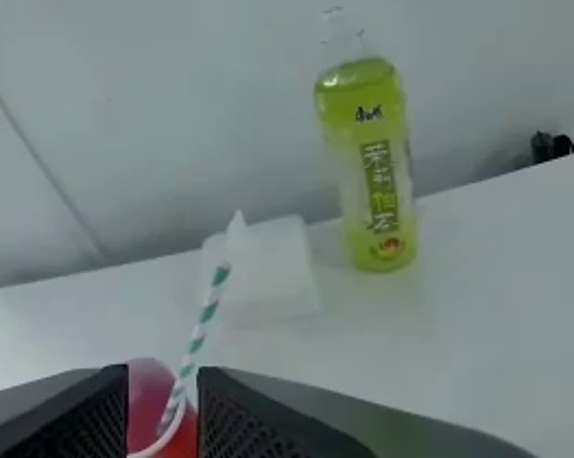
<question>I want to know how far point (387,245) is from the cup at (160,424). Roughly is fine.</question>
<answer>~22 cm</answer>
<question>I'd like to know the distance between point (444,236) and point (363,306). Roughly is fine.</question>
<answer>~11 cm</answer>
<question>I need to know: is point (363,306) over 22 cm from the camera?</question>
<answer>yes</answer>
<question>Is the cup at (160,424) less than 10 cm away from where the picture was taken?</question>
<answer>no</answer>
<question>In terms of distance to the camera, which is greater: point (387,245) or point (29,94)?</question>
<answer>point (29,94)</answer>
<question>How far does point (365,138) sit from point (79,347)? Roughly is fine.</question>
<answer>~36 cm</answer>
<question>what depth is point (16,417) at
Roughly is fine.</question>
<answer>~5 cm</answer>
